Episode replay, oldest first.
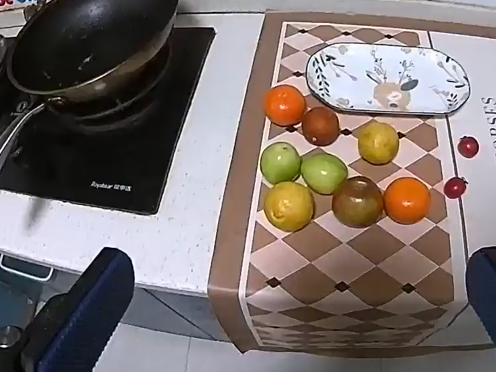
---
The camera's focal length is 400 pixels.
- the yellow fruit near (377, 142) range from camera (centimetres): 53.6
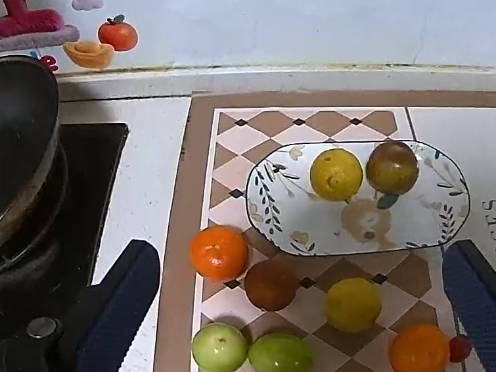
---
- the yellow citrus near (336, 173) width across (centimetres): 6.2
